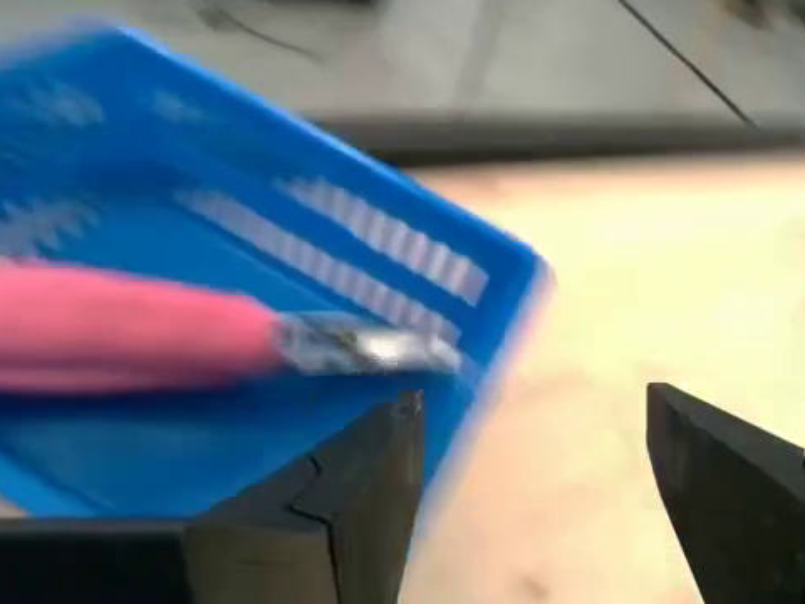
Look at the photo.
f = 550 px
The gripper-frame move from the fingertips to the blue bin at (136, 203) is 5.1 inches to the left, 1.0 inches up and 3.6 inches forward.
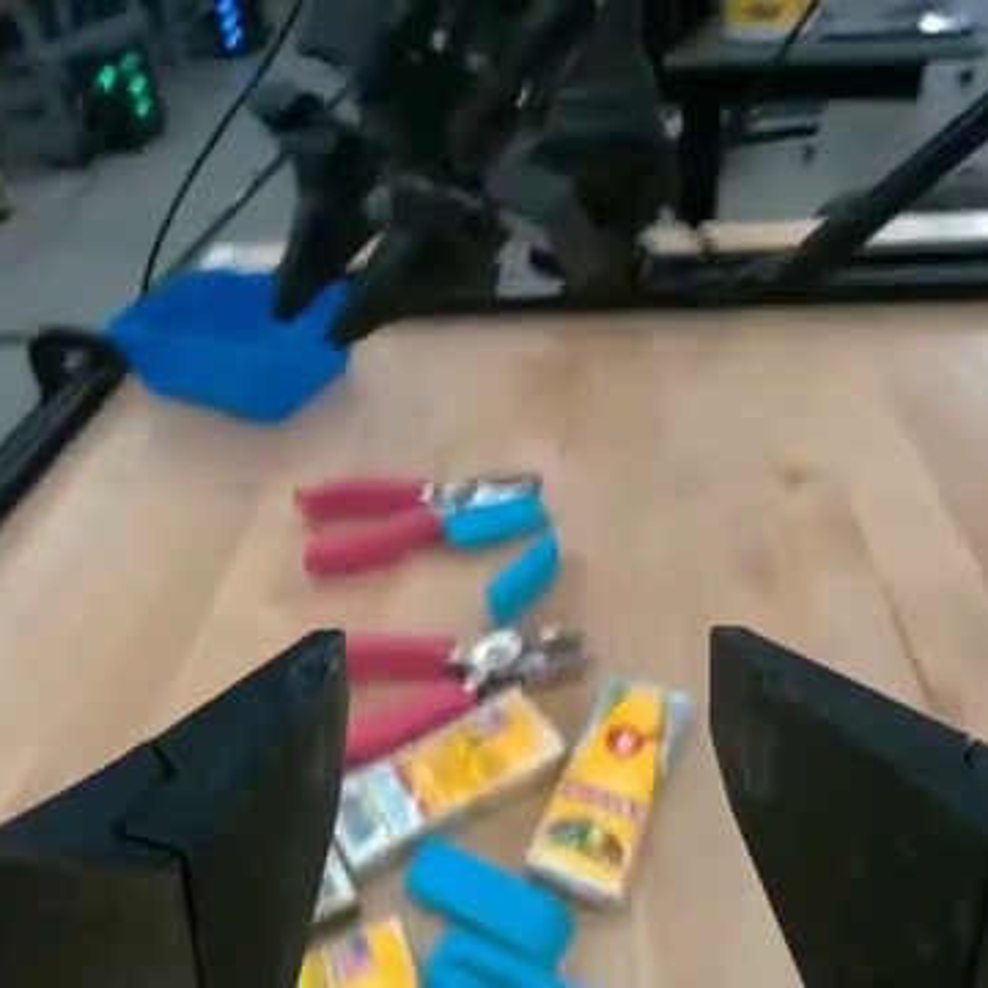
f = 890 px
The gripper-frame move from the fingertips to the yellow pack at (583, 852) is 1.5 inches to the right, 6.3 inches down and 5.8 inches forward.
